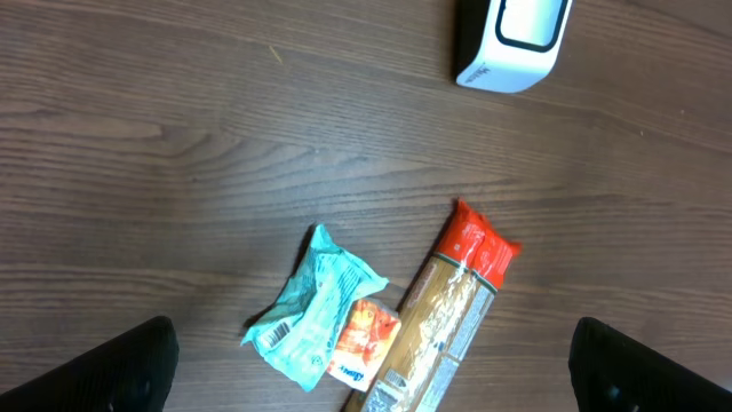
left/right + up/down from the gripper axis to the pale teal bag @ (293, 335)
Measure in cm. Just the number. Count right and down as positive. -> (-6.5, 17.2)
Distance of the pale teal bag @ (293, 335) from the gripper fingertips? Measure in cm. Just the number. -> 25.1
